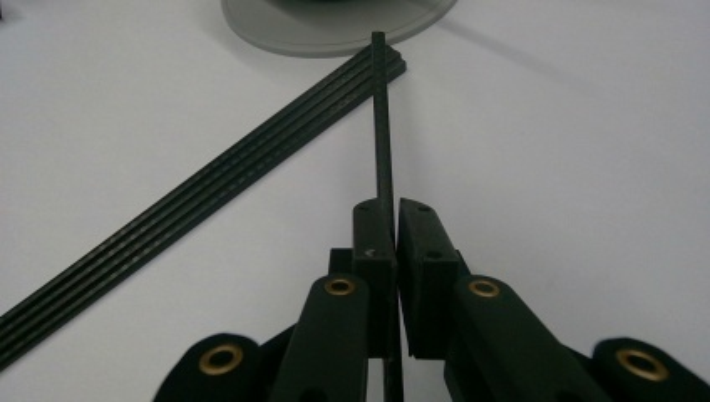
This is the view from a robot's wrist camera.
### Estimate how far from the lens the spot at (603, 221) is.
~13.6 centimeters

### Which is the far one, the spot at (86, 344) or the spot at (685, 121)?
The spot at (685, 121)

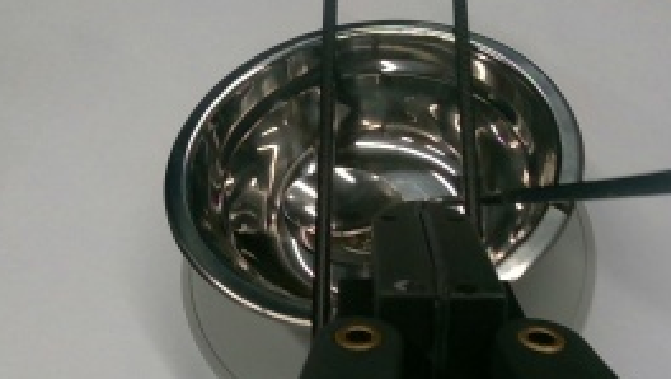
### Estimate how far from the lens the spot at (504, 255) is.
~15.4 centimeters

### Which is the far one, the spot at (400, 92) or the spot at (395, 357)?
The spot at (400, 92)

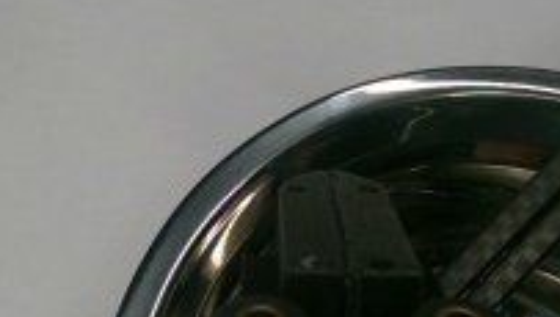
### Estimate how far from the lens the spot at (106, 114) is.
~20.5 centimeters

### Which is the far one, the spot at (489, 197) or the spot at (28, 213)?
The spot at (28, 213)

